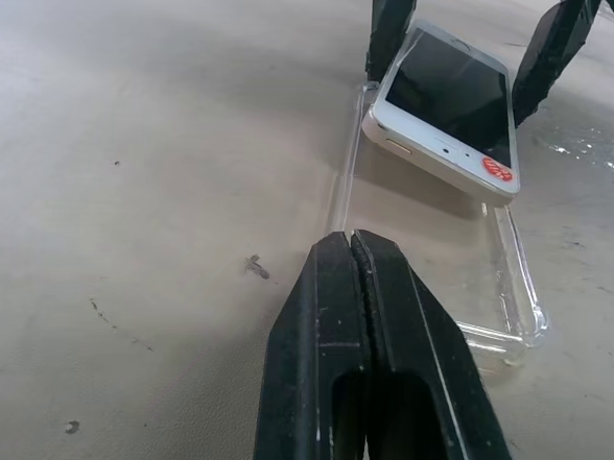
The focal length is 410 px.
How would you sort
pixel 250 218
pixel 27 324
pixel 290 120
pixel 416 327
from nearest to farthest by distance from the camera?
pixel 416 327 → pixel 27 324 → pixel 250 218 → pixel 290 120

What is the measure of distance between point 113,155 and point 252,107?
53 millimetres

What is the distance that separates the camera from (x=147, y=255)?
0.102m

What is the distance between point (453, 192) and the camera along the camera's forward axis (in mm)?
144

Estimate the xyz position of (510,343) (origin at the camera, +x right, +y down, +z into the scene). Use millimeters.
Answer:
(53, 30, 106)

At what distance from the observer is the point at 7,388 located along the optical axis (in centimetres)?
7.7

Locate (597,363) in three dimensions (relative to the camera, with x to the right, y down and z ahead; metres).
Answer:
(0.077, 0.035, 0.107)

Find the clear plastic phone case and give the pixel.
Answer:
(437,280)

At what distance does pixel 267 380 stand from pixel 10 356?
0.183ft

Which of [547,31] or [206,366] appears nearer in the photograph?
[206,366]

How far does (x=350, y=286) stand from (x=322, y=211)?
0.178ft

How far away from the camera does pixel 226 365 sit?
0.284 ft

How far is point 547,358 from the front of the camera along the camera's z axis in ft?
0.344

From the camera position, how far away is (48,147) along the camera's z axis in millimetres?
120

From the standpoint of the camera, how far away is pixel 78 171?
0.380 feet

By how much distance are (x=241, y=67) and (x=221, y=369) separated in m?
0.127

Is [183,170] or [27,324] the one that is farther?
[183,170]

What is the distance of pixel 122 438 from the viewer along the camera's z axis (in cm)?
7.4
